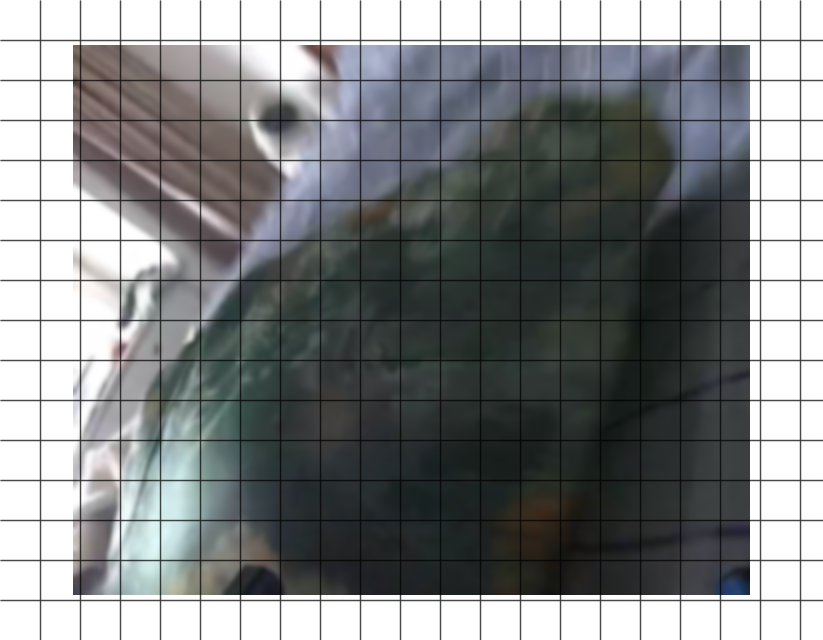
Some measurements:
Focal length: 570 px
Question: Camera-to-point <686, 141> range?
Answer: Roughly 0.9 feet.

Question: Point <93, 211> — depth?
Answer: Roughly 7.0 feet.

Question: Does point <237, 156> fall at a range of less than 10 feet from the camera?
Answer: Yes.

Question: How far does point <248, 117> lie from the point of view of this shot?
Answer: Roughly 7.4 feet.

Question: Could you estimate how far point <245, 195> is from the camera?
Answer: Roughly 7.5 feet.

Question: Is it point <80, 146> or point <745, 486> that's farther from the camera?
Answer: Point <80, 146>.

